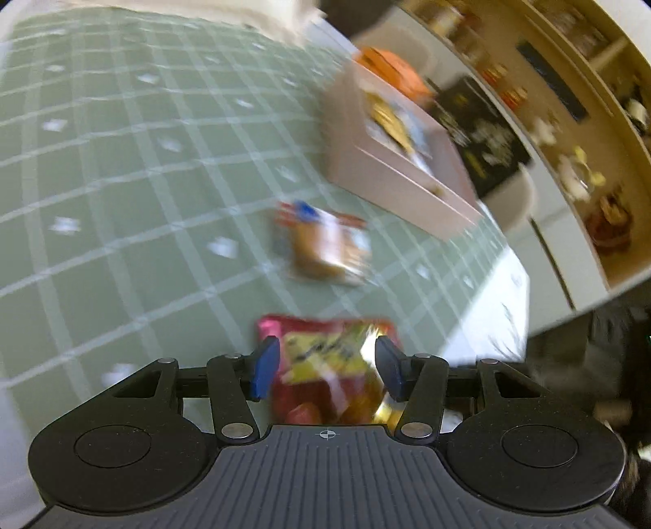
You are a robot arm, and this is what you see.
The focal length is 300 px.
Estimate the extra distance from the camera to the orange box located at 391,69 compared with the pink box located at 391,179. about 17.1 centimeters
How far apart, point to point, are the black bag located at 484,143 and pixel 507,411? about 56.9 centimeters
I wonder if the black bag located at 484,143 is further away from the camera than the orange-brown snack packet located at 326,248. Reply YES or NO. YES
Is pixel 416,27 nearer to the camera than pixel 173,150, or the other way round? pixel 173,150
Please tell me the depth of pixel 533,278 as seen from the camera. about 110.4 centimeters
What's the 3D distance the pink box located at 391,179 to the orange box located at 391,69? about 32.9 centimeters
